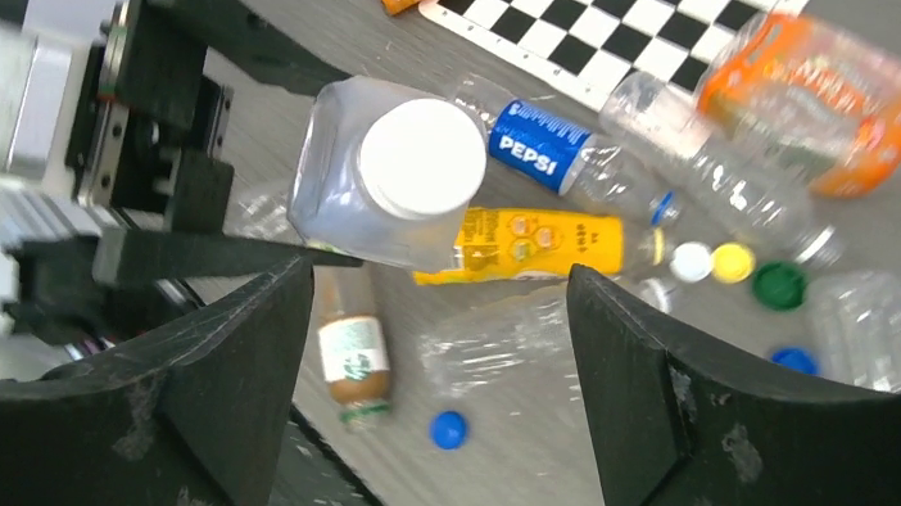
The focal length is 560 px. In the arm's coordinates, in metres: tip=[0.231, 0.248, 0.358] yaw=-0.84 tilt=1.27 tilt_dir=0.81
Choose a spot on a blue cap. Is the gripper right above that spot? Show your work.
Blue cap: at (449, 424)
Where the gripper would land: (542, 381)
Offset right in the picture ≈ -0.077 m
Offset up in the picture ≈ -0.033 m
Picture right, in the arm's axes = (cos(yaw), sin(yaw)) = (cos(-0.84), sin(-0.84)) = (0.667, -0.745)
Picture up, in the arm's axes = (-sin(yaw), cos(yaw)) = (0.745, 0.667)
Move = offset right × picture right + offset up × picture up = -0.077 × (0.667, -0.745) + (-0.033) × (0.745, 0.667) = (-0.076, 0.035) m
Goal = tip + move = (0.231, 0.248) + (-0.076, 0.035) = (0.155, 0.283) m
Distance to move = √((-0.076)² + 0.035²) = 0.084 m
Lined up (within 0.02 m)? 0.084 ≥ 0.02, so no
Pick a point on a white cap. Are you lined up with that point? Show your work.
White cap: at (422, 145)
Where the gripper would land: (542, 381)
Offset right in the picture ≈ -0.010 m
Offset up in the picture ≈ 0.048 m
Picture right, in the arm's axes = (cos(yaw), sin(yaw)) = (cos(-0.84), sin(-0.84)) = (0.667, -0.745)
Picture up, in the arm's axes = (-sin(yaw), cos(yaw)) = (0.745, 0.667)
Move = offset right × picture right + offset up × picture up = -0.010 × (0.667, -0.745) + 0.048 × (0.745, 0.667) = (0.029, 0.039) m
Goal = tip + move = (0.231, 0.248) + (0.029, 0.039) = (0.260, 0.287) m
Distance to move = √(0.029² + 0.039²) = 0.049 m
Lined up (within 0.02 m)? 0.049 ≥ 0.02, so no
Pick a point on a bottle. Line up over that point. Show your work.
Bottle: at (562, 154)
Where the gripper would land: (542, 381)
Offset right in the picture ≈ 0.032 m
Offset up in the picture ≈ 0.175 m
Picture right, in the arm's axes = (cos(yaw), sin(yaw)) = (cos(-0.84), sin(-0.84)) = (0.667, -0.745)
Picture up, in the arm's axes = (-sin(yaw), cos(yaw)) = (0.745, 0.667)
Move = offset right × picture right + offset up × picture up = 0.032 × (0.667, -0.745) + 0.175 × (0.745, 0.667) = (0.152, 0.093) m
Goal = tip + move = (0.231, 0.248) + (0.152, 0.093) = (0.383, 0.341) m
Distance to move = √(0.152² + 0.093²) = 0.178 m
Lined up before moving (within 0.02 m)? 0.178 ≥ 0.02, so no
